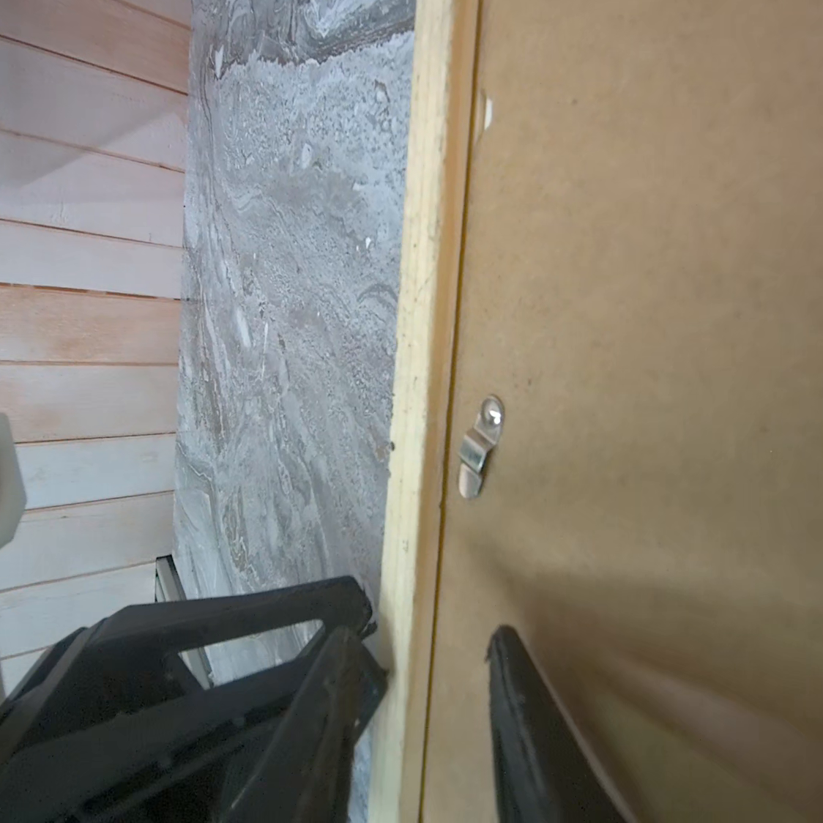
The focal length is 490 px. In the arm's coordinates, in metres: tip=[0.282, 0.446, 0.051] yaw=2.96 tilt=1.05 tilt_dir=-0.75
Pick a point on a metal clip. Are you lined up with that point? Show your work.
Metal clip: at (481, 436)
Going straight down, the gripper lands at: (496, 624)
Offset right in the picture ≈ -0.004 m
Offset up in the picture ≈ 0.038 m
Picture right, in the arm's axes = (cos(yaw), sin(yaw)) = (cos(2.96), sin(2.96)) = (-0.984, 0.181)
Picture up, in the arm's axes = (-sin(yaw), cos(yaw)) = (-0.181, -0.984)
Move = offset right × picture right + offset up × picture up = -0.004 × (-0.984, 0.181) + 0.038 × (-0.181, -0.984) = (-0.003, -0.038) m
Target = tip + move = (0.282, 0.446) + (-0.003, -0.038) = (0.279, 0.408) m
Length of the move = √((-0.003)² + (-0.038)²) = 0.038 m
Lined up (within 0.02 m)? 0.038 ≥ 0.02, so no
